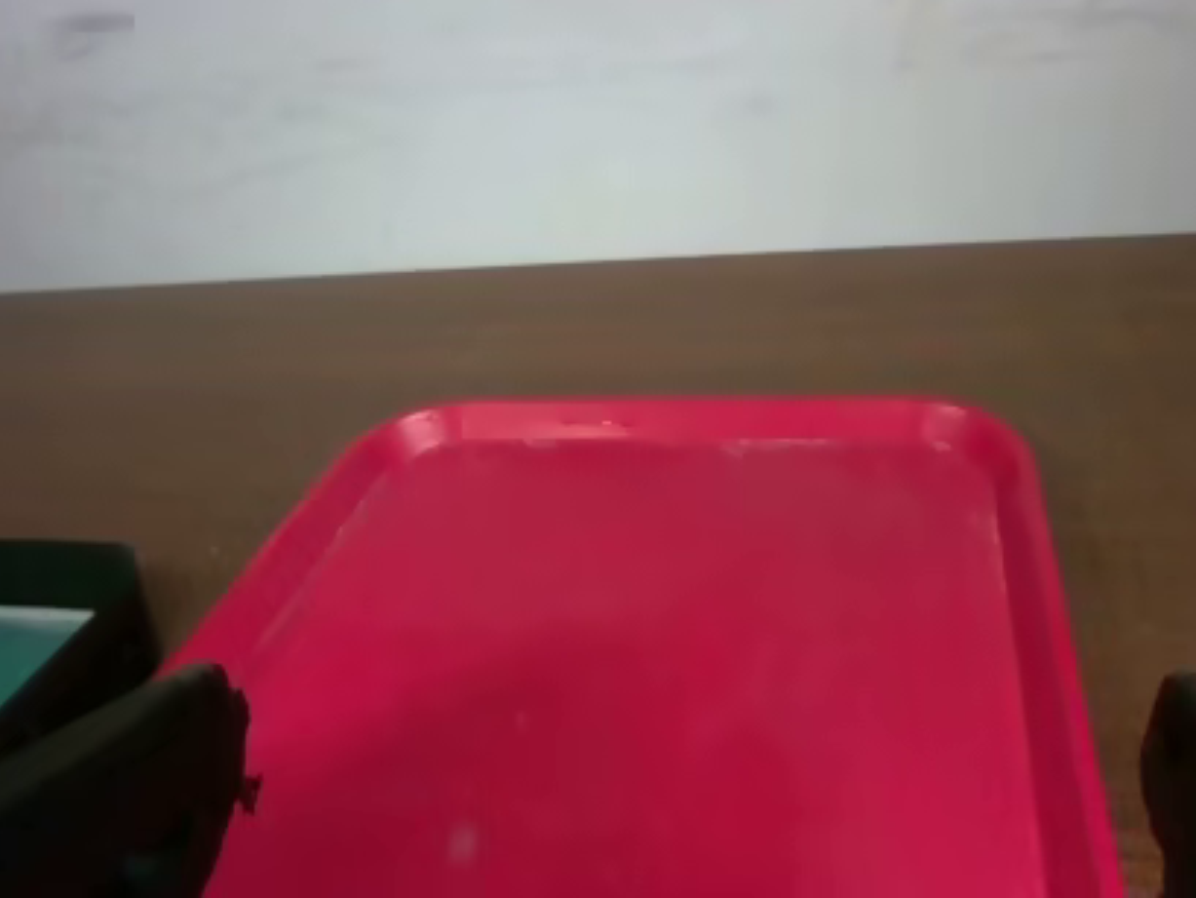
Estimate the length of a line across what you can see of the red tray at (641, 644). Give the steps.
True size ~ 30.0 cm
Edge pixels: (185, 649), (1068, 649)
Size in the image = 1068 - 185 = 883 px
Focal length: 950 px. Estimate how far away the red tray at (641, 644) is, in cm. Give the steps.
Depth = focal length * true size / size in the image = 950 * 30.0 / 883 = 32.3 cm
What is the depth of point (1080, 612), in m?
0.33
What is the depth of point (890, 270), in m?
0.58
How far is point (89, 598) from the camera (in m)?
0.36
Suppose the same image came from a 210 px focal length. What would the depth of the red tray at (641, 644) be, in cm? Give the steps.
Depth = focal length * true size / size in the image = 210 * 30.0 / 883 = 7.1 cm
